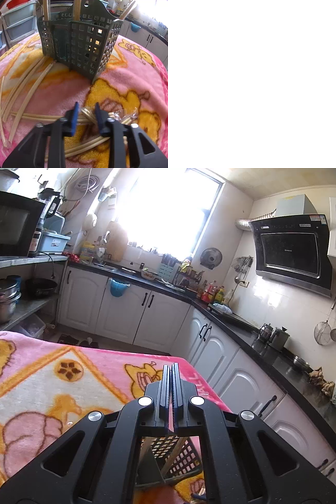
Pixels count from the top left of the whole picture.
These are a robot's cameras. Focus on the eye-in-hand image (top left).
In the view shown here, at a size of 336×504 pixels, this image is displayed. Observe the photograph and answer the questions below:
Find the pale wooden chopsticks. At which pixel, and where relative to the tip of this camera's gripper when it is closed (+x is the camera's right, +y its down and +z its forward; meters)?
[27,96], offset (-0.113, -0.016, -0.008)

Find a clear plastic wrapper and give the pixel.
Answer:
(117,115)

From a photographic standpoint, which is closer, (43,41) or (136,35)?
(43,41)

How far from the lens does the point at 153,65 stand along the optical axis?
24.9 cm

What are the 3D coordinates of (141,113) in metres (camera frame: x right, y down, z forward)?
(0.119, 0.061, 0.123)

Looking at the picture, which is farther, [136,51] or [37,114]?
[136,51]

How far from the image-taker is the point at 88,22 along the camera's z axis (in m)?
0.122

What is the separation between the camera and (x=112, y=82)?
16.4 centimetres

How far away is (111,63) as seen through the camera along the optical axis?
202 mm

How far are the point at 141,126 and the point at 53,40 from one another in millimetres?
247

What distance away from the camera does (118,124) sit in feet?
0.209

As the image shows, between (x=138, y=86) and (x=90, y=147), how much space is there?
164 millimetres

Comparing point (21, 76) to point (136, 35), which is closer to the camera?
point (21, 76)

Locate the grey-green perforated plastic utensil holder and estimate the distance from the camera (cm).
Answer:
(80, 43), 11.1 cm

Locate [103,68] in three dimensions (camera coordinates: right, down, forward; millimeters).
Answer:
(43, -35, 171)

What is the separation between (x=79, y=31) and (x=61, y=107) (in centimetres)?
12.1

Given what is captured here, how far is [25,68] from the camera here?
16.9 centimetres

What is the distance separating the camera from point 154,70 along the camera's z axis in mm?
223

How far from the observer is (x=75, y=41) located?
0.373 feet

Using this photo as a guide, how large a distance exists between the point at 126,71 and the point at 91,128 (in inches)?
6.56
